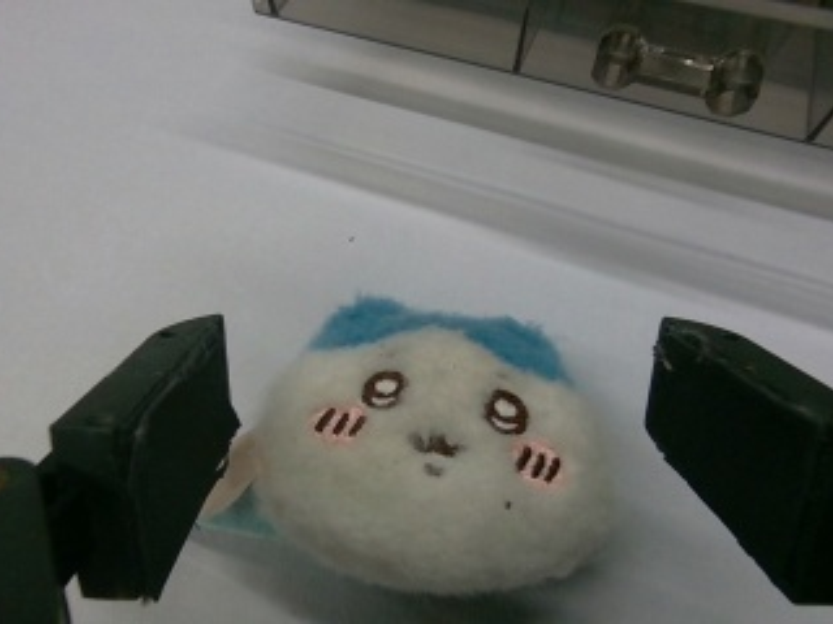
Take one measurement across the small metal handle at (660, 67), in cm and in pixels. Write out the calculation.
Actual span: about 3.5 cm
Edge pixels: (598, 55), (758, 88)
Apparent span = sqrt((758 - 598)^2 + (88 - 55)^2) = 163 px
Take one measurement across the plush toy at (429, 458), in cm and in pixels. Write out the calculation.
Actual span: about 5.2 cm
Edge pixels: (380, 584), (486, 318)
Apparent span = sqrt((486 - 380)^2 + (584 - 318)^2) = 286 px
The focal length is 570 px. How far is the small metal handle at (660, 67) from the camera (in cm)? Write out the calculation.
Depth = focal length * actual span / apparent span = 570 * 3.5 / 163 = 12.2 cm
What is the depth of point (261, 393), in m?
0.133
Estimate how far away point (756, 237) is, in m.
0.158
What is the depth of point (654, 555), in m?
0.114
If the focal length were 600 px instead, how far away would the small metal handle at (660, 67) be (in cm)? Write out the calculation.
Depth = focal length * actual span / apparent span = 600 * 3.5 / 163 = 12.9 cm
